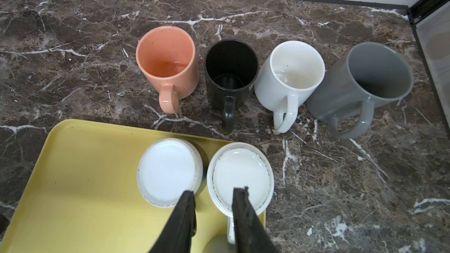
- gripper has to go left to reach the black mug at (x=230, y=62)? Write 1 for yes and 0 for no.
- 0
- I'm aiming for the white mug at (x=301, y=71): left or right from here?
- right
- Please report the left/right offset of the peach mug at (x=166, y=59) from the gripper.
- 8.3 centimetres to the left
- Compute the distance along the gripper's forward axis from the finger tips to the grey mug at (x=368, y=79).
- about 18.0 centimetres
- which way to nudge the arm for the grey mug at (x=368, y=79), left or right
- right
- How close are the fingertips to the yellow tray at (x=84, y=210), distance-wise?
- about 28.5 centimetres
